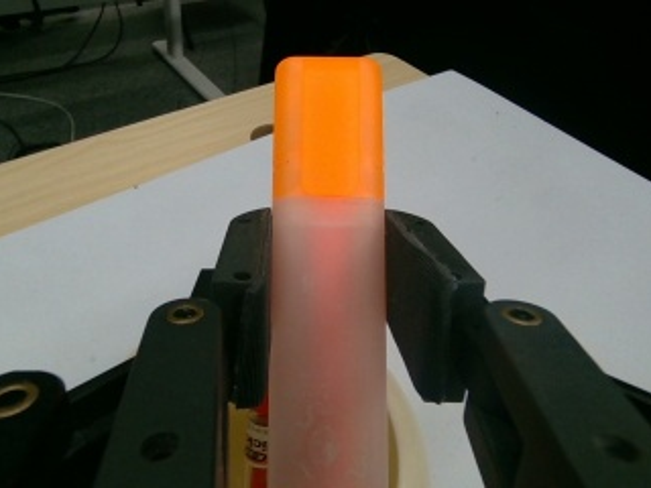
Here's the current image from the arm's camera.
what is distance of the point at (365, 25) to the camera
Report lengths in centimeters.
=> 114.4 centimetres.
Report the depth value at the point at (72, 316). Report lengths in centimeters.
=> 23.6 centimetres.
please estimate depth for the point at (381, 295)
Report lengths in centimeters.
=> 9.0 centimetres.
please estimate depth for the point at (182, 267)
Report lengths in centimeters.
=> 27.1 centimetres.
